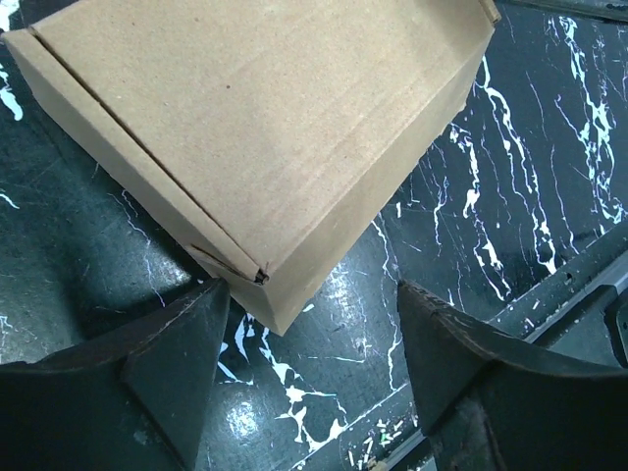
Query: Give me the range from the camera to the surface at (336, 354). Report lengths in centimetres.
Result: 18.9 cm.
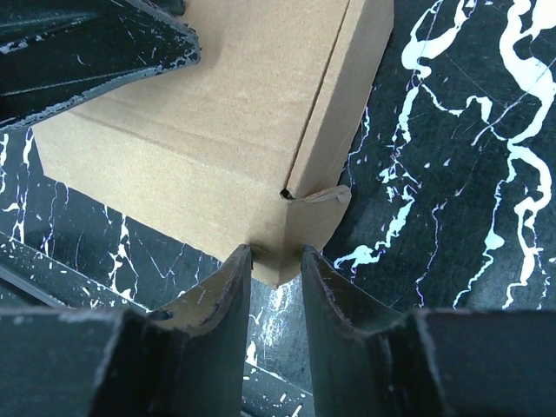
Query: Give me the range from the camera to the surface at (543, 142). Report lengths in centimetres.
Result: 13.9 cm.
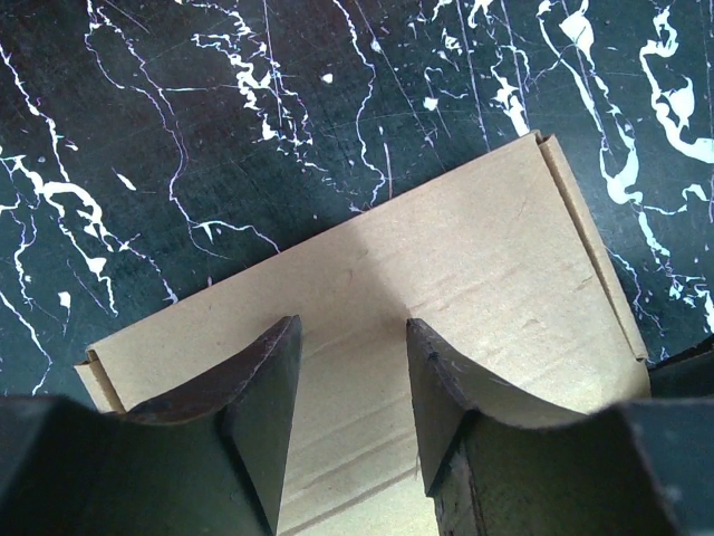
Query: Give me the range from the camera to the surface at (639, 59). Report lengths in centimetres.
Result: 20.7 cm.
